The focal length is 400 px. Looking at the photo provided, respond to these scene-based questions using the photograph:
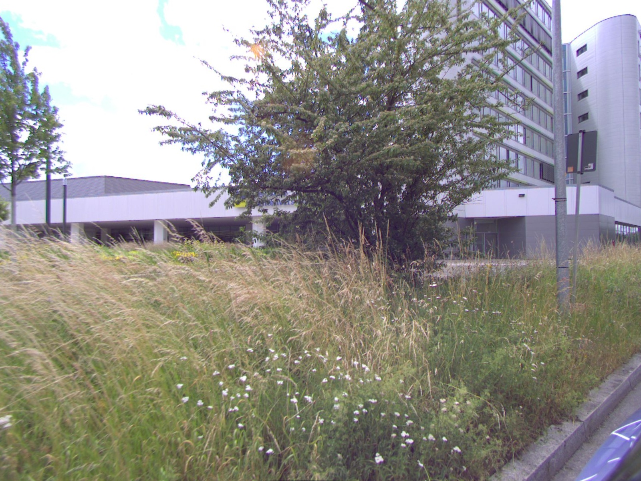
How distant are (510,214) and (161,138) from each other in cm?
3361

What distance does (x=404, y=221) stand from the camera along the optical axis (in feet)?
25.5

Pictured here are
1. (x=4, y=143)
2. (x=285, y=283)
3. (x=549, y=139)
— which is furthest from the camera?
(x=549, y=139)

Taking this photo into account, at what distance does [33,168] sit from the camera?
10522mm

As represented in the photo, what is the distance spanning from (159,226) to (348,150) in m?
32.7

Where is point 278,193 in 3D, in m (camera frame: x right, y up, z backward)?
(-0.68, 0.75, -6.46)

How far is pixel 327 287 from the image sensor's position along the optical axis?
529cm

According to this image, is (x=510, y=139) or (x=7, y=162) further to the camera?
(x=510, y=139)

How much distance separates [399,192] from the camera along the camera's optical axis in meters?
8.28

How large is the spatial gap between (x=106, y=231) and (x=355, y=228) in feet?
155

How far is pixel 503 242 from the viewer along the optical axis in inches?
1448

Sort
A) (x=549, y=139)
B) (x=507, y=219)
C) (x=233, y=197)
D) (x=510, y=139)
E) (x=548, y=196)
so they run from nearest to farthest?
(x=233, y=197) < (x=548, y=196) < (x=507, y=219) < (x=510, y=139) < (x=549, y=139)

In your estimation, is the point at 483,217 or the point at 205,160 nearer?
the point at 205,160

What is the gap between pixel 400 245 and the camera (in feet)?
23.8

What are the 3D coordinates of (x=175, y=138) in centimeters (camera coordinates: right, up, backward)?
(-252, 170, -678)

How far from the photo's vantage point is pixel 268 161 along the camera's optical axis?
7.18 metres

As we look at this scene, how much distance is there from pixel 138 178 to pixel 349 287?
167 ft

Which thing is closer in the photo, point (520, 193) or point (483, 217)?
point (520, 193)

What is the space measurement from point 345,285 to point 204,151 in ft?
14.3

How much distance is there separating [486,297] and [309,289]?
279 cm

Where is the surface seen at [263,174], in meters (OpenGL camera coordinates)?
(-1.06, 1.15, -7.25)

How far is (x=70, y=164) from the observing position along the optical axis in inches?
413

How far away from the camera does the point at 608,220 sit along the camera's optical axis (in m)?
33.4
